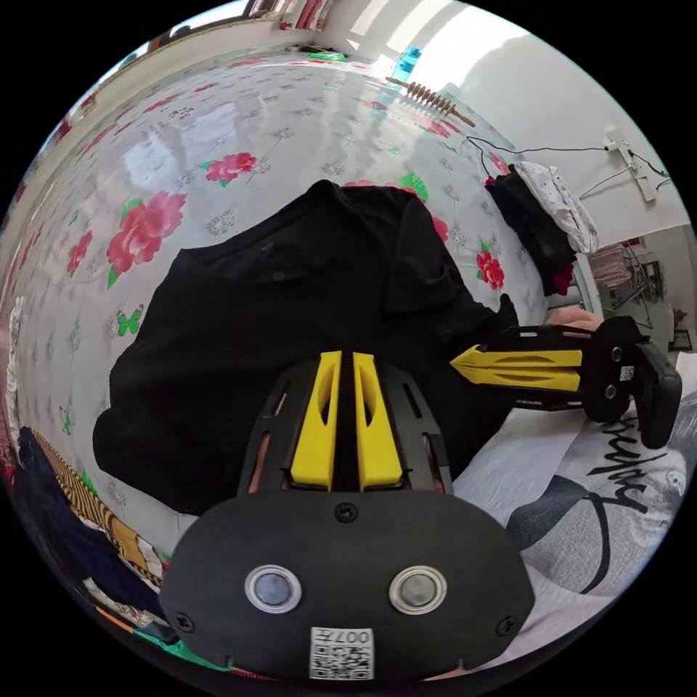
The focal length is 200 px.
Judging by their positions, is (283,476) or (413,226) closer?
(283,476)

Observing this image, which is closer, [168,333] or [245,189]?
[168,333]

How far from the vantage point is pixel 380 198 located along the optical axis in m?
0.256

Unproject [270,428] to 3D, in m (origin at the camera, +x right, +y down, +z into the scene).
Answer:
(-0.032, 0.029, 0.074)

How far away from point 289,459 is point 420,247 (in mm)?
298

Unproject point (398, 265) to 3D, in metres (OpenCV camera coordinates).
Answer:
(0.063, -0.116, 0.247)

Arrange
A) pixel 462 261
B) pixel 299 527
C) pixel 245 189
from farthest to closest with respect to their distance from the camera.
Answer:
pixel 462 261, pixel 245 189, pixel 299 527

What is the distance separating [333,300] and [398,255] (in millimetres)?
109

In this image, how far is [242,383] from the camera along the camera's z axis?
7.68 inches

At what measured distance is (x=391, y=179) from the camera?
284 millimetres

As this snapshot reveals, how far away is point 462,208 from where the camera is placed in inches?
12.83

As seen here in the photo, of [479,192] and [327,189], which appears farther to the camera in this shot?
[479,192]

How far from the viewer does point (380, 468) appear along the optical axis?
0.205ft

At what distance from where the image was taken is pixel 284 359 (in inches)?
8.47

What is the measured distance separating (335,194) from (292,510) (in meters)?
0.317

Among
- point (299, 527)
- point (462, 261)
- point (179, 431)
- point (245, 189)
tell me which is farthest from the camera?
point (462, 261)

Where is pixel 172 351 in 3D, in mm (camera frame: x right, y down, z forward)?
(-197, -3, 174)

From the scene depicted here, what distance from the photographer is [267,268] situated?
8.50 inches

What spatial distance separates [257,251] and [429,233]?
24.2 centimetres

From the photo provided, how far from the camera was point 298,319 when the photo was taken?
0.224 metres

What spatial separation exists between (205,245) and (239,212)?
0.213 feet

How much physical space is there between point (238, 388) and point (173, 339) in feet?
0.322

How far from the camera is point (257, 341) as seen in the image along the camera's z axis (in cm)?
20.7
